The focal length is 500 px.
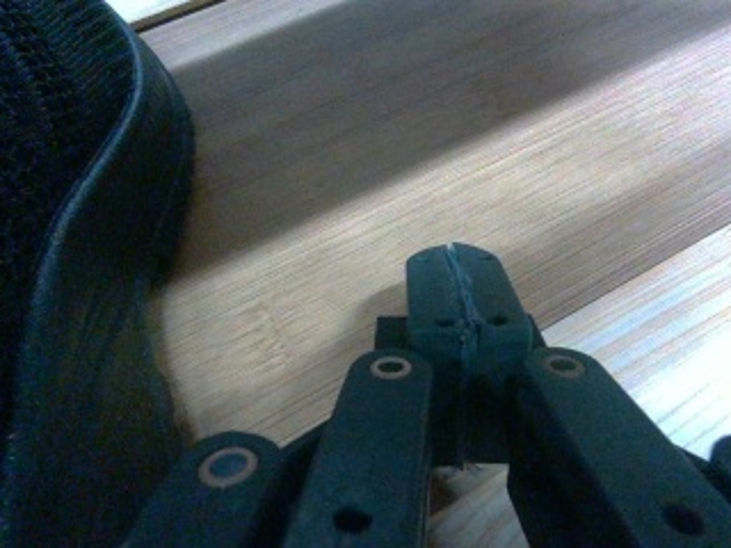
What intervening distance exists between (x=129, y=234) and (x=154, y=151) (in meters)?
0.028

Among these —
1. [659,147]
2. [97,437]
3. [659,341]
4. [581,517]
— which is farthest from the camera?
[659,147]

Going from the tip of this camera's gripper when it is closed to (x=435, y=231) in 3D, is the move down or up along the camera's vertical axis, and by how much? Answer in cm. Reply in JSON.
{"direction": "up", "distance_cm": 1.9}

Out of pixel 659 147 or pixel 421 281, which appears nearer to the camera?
pixel 421 281

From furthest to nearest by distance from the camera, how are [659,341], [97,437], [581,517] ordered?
[659,341]
[97,437]
[581,517]

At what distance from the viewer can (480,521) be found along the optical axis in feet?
0.303

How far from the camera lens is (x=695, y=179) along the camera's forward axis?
0.125 metres

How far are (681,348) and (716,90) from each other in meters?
0.088

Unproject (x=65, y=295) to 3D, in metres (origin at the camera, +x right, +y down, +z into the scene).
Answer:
(-0.058, 0.004, 0.100)

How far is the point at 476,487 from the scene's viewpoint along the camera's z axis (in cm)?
9.0

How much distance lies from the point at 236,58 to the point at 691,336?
0.173 meters

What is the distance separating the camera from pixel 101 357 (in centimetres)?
9.1

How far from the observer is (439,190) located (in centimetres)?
13.8

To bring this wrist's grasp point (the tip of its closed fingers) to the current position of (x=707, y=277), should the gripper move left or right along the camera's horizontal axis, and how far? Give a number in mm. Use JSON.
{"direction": "right", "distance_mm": 62}

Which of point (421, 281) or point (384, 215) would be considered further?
point (384, 215)

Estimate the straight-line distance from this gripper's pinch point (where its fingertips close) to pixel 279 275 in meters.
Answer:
0.045

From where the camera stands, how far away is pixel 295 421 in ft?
0.361

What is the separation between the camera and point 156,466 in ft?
0.298

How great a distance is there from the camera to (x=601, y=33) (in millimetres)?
161

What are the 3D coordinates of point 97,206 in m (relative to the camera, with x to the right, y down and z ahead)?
(-0.059, -0.015, 0.114)

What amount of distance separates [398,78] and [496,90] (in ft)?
0.109

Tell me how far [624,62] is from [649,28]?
0.020m

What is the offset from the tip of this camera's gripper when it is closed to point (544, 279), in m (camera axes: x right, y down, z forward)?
(0.025, -0.006, 0.005)

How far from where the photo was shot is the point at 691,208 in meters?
0.120

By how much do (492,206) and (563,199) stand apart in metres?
0.019

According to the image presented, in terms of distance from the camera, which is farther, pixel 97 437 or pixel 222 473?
pixel 97 437

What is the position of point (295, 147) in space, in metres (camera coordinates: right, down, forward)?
(-0.021, -0.040, 0.157)
